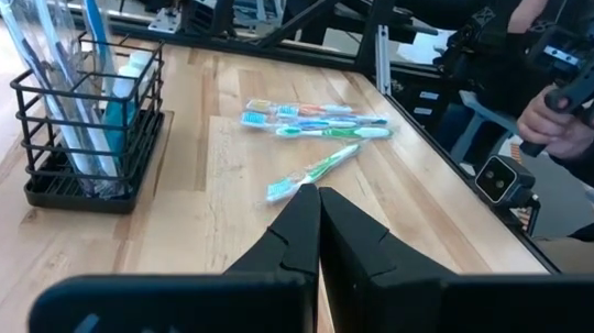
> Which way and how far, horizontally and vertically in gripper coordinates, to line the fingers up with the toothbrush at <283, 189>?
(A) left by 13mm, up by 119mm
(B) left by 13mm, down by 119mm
(B)
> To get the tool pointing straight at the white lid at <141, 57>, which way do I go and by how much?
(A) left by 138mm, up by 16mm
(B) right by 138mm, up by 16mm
(A)
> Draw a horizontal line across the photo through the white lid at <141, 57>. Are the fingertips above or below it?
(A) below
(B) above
(A)
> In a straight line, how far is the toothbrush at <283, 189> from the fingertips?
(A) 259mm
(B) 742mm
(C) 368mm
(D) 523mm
(A)
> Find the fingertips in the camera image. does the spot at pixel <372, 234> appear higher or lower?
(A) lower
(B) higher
(A)
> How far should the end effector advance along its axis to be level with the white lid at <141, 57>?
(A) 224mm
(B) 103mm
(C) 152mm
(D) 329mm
(A)
